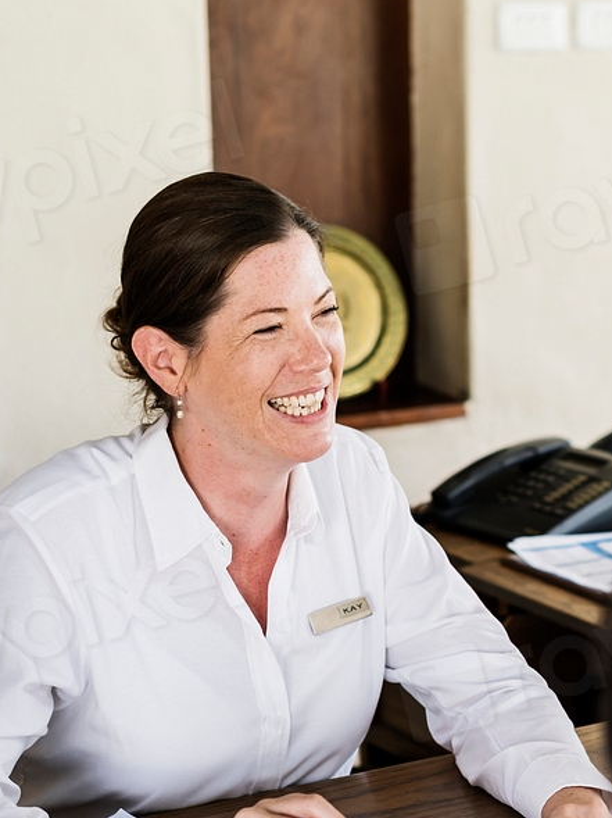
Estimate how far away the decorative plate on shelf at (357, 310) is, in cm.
339.5
